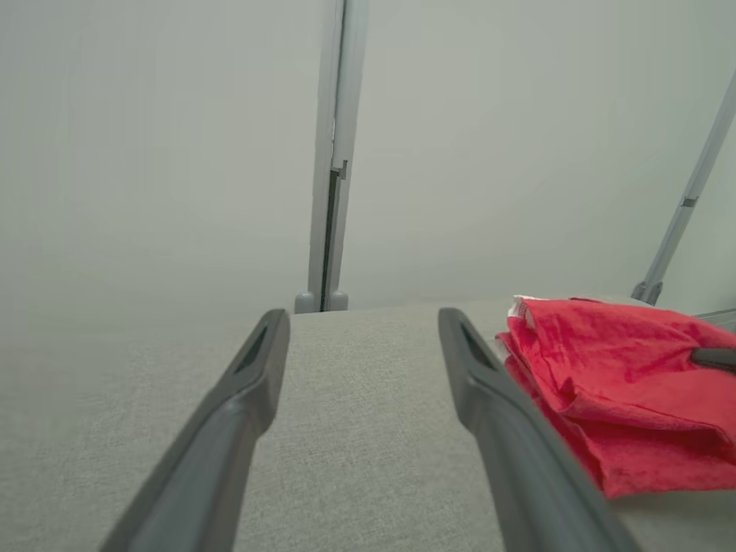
more remote of the point at (290, 479) and the point at (180, 395): The point at (180, 395)
the garment located at (648, 398) depth value: 0.237 m
depth to the point at (539, 52): 0.731 m
